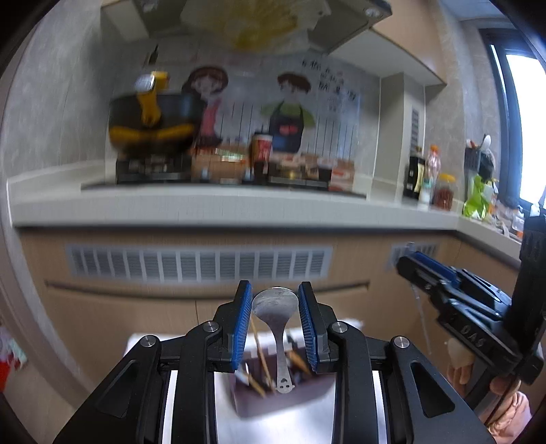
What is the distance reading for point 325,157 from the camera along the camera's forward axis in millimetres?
947

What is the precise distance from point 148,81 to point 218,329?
33.8 cm

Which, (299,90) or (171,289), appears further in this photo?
(299,90)

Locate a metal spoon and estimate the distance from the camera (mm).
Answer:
(275,307), 126 mm

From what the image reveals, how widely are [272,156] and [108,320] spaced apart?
0.854 meters

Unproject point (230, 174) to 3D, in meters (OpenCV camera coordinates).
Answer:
(-0.178, -0.236, 0.845)

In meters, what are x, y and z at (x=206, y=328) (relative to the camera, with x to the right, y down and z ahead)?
(-0.027, 0.039, 0.075)

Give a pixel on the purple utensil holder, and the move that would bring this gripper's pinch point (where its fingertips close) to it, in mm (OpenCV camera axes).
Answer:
[273, 400], offset (0, 206, 98)

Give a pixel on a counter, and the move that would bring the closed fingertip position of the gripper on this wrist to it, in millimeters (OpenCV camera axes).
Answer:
[222,205], offset (-80, -75, 191)

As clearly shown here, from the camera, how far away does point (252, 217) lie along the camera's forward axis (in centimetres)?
34.2

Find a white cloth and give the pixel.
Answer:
(307, 427)

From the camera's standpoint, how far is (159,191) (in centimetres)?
28.8

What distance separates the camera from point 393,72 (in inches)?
29.09

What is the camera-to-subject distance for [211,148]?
0.804 metres

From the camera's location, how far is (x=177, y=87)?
664 mm

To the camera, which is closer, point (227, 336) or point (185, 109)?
point (227, 336)

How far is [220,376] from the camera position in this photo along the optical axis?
324mm

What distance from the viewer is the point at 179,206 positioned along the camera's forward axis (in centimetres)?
30.3

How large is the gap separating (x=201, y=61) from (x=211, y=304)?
0.934 metres

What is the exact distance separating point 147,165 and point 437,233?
0.921 metres

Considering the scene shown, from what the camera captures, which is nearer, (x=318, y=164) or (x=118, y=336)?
(x=118, y=336)
